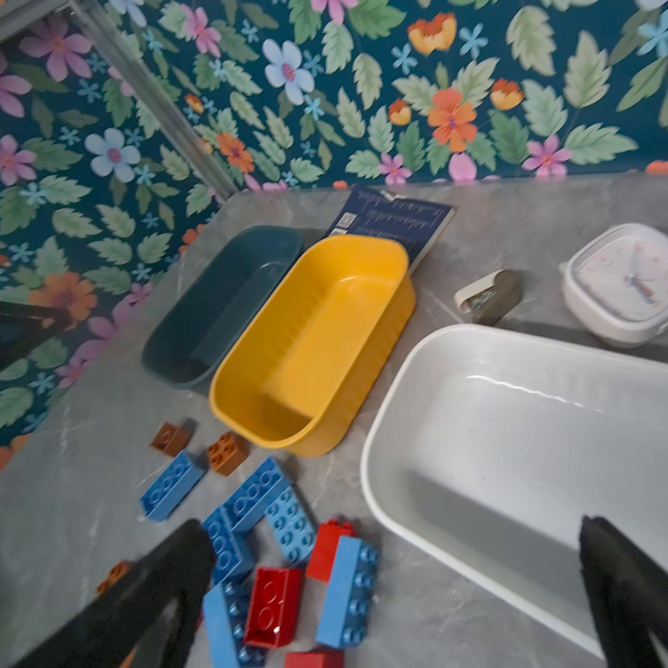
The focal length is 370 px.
To line up with the yellow tub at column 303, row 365, the gripper must shift left.
In this image, the small white square clock sits on the gripper's right.
The distance between the lens and the yellow tub is 46.3 cm.
